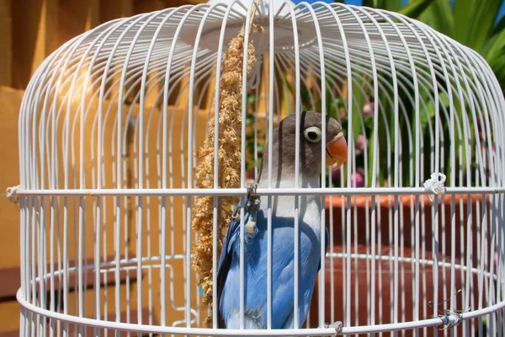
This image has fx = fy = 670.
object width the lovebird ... 0.051 m.
